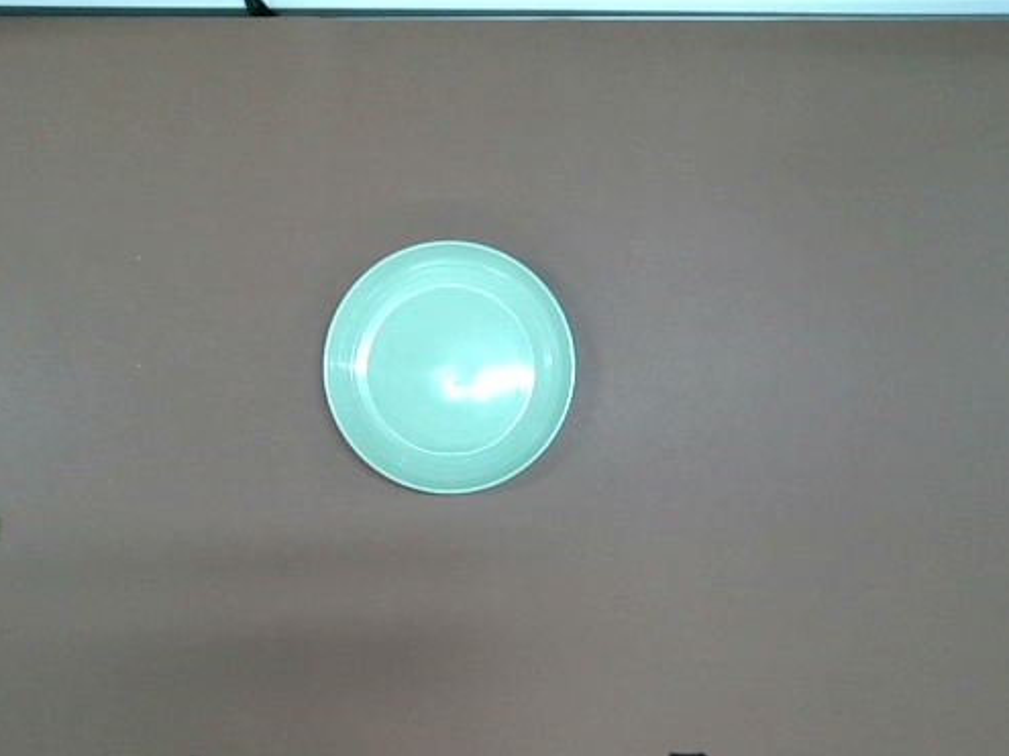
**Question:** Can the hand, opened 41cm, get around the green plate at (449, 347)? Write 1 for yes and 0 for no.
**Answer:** 1

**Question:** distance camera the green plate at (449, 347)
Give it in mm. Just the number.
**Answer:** 638

